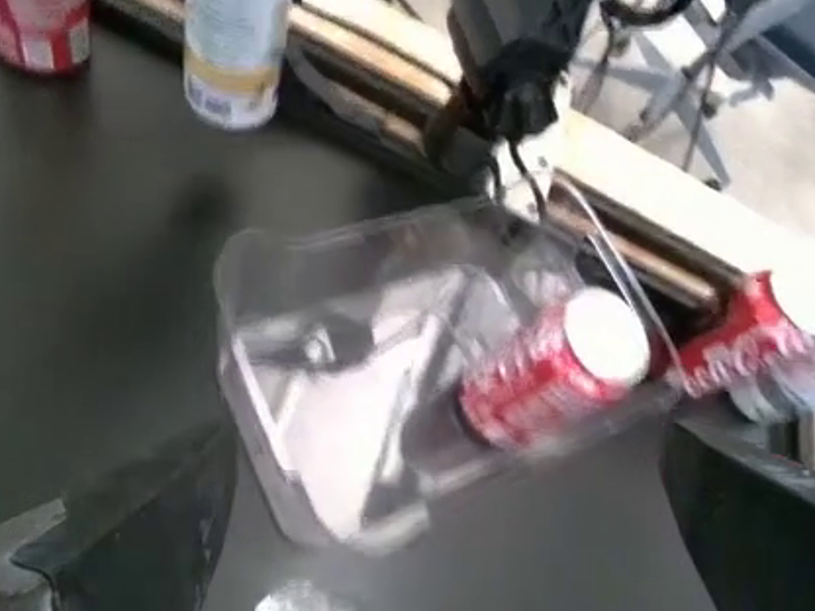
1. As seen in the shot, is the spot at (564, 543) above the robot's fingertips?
no
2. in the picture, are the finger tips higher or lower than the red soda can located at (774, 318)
lower
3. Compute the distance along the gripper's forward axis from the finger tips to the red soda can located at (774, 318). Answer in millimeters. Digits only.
307
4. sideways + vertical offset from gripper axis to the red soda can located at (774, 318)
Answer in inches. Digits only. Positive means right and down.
+9.7, +3.2
